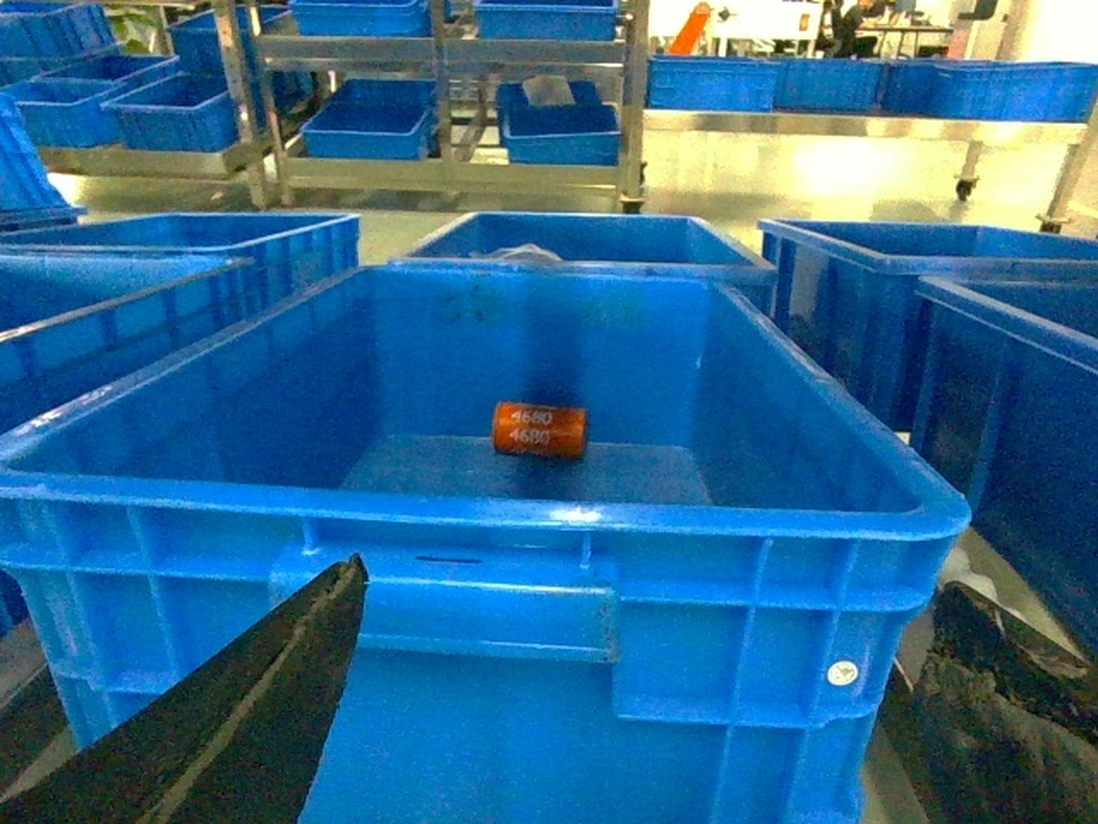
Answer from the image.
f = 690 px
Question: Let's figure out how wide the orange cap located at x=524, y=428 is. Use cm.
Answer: 4.2

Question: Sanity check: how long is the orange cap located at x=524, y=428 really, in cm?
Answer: 8.0

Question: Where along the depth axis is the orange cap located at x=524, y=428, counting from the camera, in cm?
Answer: 59.3

